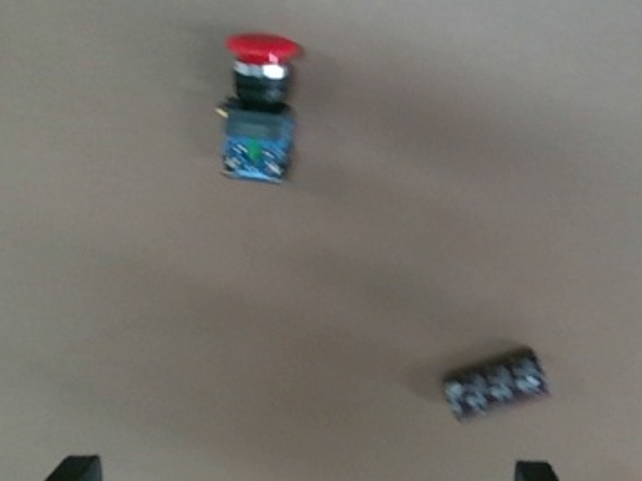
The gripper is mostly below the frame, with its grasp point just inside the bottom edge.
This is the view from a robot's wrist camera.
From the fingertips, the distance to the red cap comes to 10.2 inches.
